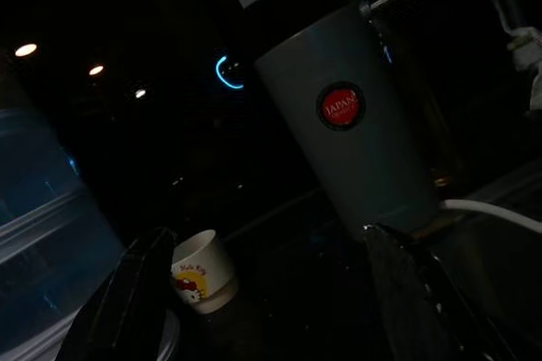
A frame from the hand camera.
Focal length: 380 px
Given a 10 cm finger opening, is the small white cup too wide? (Y/N)
=> N
The grey canister doesn't move. Which direction in the frame, up or down, does the small white cup have to travel to reach it?
=> up
Which way across the photo must the small white cup be dragged so that it reaches the grey canister? Answer right or left.
=> right
